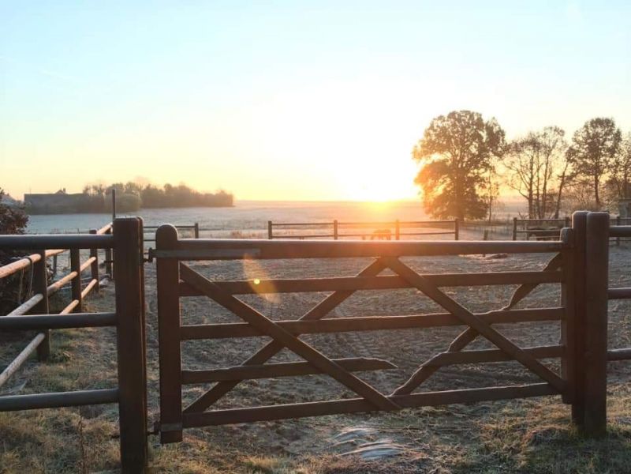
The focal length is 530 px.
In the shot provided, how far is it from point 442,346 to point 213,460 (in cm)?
377

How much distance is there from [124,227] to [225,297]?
2.33 feet

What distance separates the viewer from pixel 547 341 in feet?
21.7

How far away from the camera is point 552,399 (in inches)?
177

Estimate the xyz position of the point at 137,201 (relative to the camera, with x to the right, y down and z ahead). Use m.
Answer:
(-21.34, -4.21, 63.44)

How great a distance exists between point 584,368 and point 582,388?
0.14 m

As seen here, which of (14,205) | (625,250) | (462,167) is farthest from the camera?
(462,167)

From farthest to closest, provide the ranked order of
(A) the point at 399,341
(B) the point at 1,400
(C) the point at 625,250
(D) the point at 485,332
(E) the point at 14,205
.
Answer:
(C) the point at 625,250 > (E) the point at 14,205 > (A) the point at 399,341 > (D) the point at 485,332 > (B) the point at 1,400

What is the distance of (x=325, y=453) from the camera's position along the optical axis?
11.5ft

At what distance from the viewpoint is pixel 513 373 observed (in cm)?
542

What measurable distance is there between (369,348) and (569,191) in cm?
4335

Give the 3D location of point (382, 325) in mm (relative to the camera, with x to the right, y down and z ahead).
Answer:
(435, 567, 3410)

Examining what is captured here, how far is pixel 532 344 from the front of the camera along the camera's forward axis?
654 centimetres

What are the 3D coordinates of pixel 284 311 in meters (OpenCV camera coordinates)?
(-0.52, 1.25, 8.84)

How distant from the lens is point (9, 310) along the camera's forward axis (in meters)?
6.94

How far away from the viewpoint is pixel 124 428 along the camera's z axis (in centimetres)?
310

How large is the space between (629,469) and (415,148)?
144 ft

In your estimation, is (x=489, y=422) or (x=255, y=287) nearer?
(x=255, y=287)

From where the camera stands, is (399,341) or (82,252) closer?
(399,341)

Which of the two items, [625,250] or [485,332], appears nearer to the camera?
[485,332]

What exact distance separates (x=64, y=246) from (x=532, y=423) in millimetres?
3417

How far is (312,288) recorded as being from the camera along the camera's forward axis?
129 inches

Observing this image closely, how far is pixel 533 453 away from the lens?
3406 millimetres
